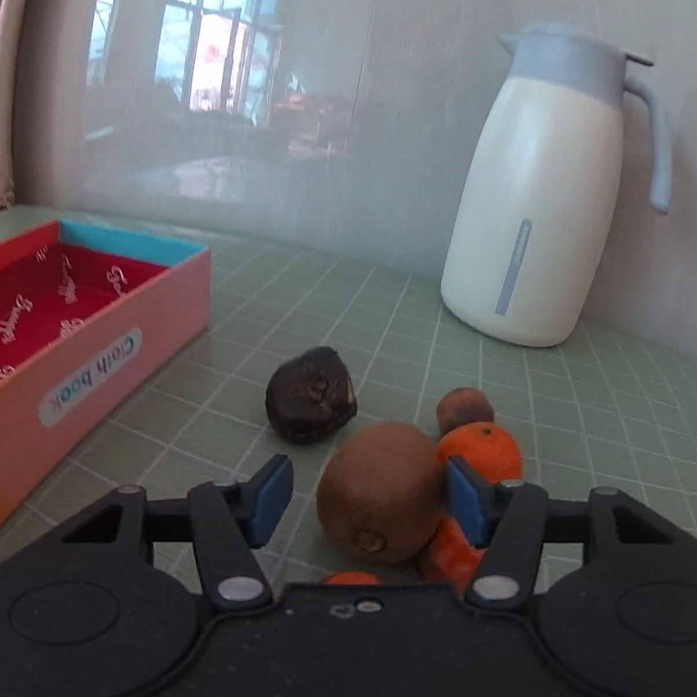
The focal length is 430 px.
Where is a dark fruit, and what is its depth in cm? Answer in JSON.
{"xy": [310, 399], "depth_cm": 20.6}
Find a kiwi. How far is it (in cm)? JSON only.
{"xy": [381, 488], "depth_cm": 14.0}
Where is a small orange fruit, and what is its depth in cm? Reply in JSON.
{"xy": [481, 444], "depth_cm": 17.7}
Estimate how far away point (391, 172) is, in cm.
41.9
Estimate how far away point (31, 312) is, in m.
0.255
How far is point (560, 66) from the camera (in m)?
0.238
